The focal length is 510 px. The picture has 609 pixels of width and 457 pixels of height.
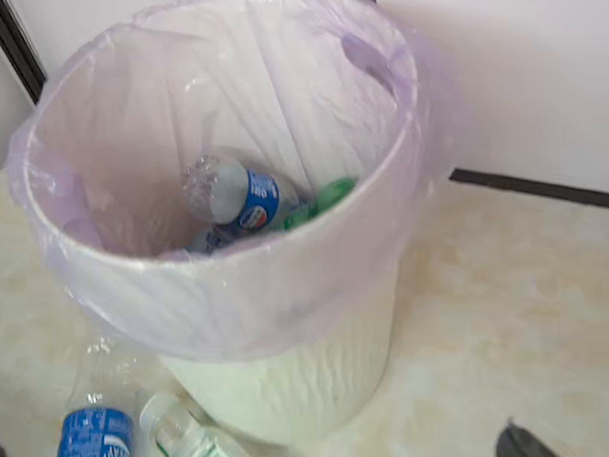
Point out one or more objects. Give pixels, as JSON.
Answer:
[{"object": "green bottle", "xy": [322, 196]}, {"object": "clear blue-labelled bottle", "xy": [235, 200]}]

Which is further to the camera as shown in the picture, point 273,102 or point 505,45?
point 505,45

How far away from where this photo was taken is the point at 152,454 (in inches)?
19.42

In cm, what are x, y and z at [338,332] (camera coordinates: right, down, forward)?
(2.0, 6.2, 34.9)

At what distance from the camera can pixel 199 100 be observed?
0.46 m

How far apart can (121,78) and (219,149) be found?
4.87 inches

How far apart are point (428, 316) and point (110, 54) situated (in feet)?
1.26

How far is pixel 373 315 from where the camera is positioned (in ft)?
1.27

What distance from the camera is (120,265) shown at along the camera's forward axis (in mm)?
248

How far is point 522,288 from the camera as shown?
55.2 centimetres

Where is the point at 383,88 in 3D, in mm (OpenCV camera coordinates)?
(57, -100, 382)

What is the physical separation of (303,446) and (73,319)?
30.2 centimetres

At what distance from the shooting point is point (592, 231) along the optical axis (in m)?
0.58

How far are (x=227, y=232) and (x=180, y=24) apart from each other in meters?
0.19

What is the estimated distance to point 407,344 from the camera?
53.1 centimetres

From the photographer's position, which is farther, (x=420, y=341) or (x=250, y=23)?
(x=420, y=341)

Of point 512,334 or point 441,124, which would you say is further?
point 512,334

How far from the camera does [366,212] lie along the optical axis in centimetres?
26.7
